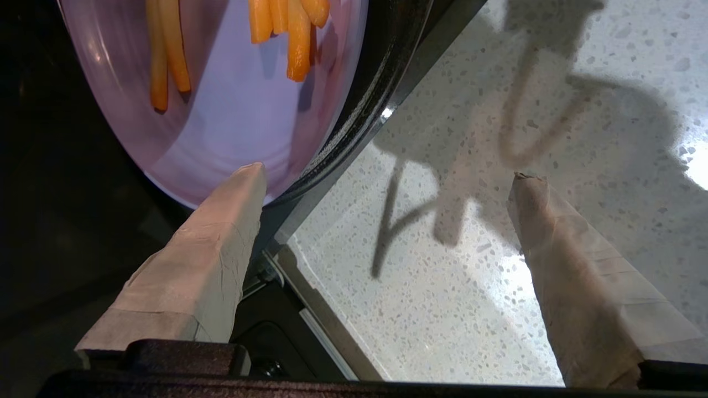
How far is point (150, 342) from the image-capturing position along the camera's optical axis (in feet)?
0.205

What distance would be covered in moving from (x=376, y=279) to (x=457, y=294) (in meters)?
0.055

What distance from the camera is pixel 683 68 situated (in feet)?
0.434

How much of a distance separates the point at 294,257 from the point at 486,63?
0.195 metres

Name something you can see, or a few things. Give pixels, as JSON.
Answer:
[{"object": "dark turntable", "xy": [376, 82]}]

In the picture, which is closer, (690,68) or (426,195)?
(690,68)

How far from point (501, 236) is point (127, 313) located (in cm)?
16.9

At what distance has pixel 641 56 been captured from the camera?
0.449ft

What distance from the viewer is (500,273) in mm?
193

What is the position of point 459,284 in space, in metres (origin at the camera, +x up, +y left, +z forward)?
(-0.050, -0.062, 0.208)

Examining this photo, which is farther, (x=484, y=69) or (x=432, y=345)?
(x=432, y=345)

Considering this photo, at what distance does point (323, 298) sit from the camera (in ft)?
0.910

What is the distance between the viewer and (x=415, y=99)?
0.624 ft

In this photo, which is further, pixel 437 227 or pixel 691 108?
pixel 437 227

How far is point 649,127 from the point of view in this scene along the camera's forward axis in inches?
5.54

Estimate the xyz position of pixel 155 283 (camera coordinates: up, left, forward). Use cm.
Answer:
(-1.8, 4.3, 7.6)

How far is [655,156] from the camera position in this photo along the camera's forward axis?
0.467 ft

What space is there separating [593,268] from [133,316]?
0.101 metres
